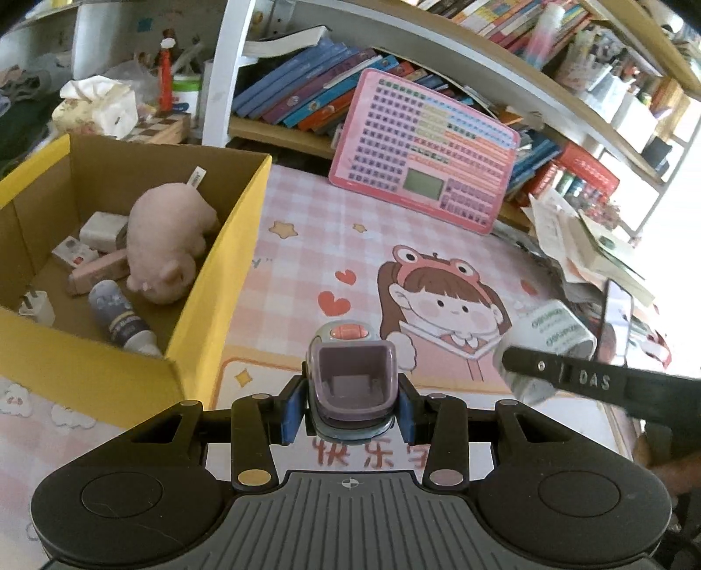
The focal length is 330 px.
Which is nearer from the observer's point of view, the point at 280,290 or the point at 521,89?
the point at 280,290

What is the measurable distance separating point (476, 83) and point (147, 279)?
75.5cm

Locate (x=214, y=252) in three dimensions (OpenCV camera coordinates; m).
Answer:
(-0.071, -0.026, 0.158)

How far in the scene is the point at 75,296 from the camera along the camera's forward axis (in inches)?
8.91

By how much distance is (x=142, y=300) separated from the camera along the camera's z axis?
248mm

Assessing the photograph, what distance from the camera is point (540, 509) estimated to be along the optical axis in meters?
0.04

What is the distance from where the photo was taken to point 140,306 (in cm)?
24.4

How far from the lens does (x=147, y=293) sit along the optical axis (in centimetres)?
22.7

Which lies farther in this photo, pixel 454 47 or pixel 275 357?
pixel 454 47

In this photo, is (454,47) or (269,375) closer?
(269,375)

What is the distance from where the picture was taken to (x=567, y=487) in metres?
0.05

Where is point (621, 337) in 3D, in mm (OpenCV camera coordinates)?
(447, 58, 405)

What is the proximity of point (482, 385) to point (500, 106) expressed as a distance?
0.62 m

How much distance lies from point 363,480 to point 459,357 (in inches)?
11.84

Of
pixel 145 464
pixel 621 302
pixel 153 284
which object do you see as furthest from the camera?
pixel 621 302

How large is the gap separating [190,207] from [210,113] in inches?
12.67

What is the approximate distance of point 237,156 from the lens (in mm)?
256

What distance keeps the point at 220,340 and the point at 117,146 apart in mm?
222

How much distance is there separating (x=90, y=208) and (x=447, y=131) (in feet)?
1.80

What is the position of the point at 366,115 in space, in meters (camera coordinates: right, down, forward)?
(0.023, -0.305, 0.474)

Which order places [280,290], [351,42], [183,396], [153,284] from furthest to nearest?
1. [351,42]
2. [280,290]
3. [153,284]
4. [183,396]

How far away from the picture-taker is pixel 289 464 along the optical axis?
21.0 cm

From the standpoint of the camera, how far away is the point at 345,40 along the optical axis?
1.818ft
